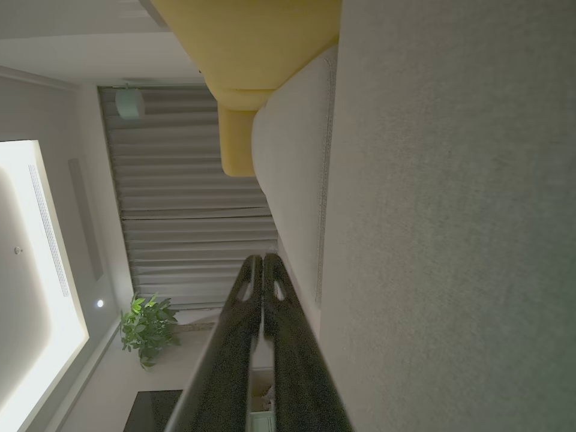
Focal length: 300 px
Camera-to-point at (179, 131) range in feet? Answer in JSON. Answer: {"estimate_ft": 11.4}
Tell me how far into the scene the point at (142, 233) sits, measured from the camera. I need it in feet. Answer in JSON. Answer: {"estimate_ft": 12.2}
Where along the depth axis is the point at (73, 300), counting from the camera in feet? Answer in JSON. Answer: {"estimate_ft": 9.0}
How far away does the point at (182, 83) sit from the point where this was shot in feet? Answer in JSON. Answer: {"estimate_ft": 10.8}
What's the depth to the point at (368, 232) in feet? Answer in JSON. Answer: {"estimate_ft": 0.8}
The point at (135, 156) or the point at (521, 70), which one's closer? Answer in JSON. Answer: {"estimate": "point at (521, 70)"}
